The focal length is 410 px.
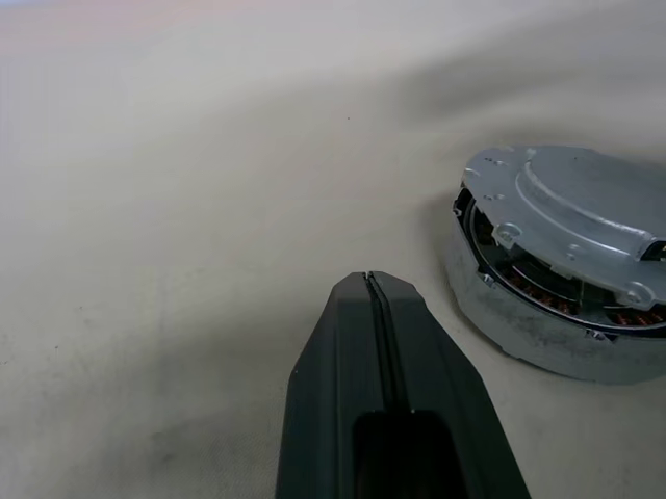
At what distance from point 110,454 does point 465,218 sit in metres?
0.129

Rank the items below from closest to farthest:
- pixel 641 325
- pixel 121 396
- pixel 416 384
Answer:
1. pixel 416 384
2. pixel 641 325
3. pixel 121 396

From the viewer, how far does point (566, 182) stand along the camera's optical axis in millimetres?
123

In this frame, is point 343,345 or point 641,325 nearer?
point 343,345

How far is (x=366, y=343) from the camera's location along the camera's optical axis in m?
0.066

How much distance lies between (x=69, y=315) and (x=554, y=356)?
0.556ft

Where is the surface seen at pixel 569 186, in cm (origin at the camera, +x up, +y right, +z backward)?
(1.9, 7.1, -12.2)

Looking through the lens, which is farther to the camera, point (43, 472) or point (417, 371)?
point (43, 472)

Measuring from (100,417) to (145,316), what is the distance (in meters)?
0.039

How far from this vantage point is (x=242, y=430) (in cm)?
12.2

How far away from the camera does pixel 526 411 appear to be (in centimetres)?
12.0

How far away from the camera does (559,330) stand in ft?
0.369

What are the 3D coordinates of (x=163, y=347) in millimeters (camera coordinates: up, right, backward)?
(-34, -59, -144)

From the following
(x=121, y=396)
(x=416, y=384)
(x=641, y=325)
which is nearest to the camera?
(x=416, y=384)

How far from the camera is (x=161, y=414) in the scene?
4.98 inches

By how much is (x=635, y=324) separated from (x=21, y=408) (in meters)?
0.183

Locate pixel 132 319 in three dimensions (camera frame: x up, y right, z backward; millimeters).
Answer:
(-26, -74, -153)

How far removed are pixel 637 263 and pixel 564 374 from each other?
4.0 cm

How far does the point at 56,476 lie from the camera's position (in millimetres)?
115

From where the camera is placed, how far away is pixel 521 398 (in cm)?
12.3

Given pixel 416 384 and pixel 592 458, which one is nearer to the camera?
pixel 416 384

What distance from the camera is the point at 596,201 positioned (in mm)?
117

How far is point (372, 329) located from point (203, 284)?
11.2cm
